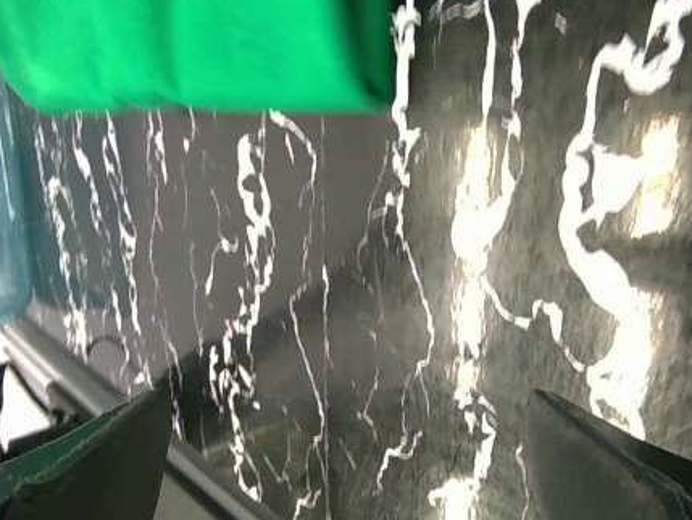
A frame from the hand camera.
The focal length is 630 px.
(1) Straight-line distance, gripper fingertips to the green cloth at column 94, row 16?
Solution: approximately 18.2 centimetres
